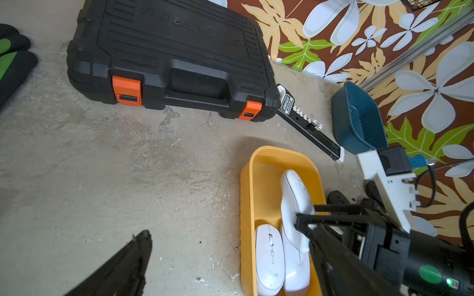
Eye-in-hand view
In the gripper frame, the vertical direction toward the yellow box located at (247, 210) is down.
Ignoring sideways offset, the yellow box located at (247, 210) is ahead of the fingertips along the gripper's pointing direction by 130 mm.
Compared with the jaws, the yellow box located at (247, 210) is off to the right.
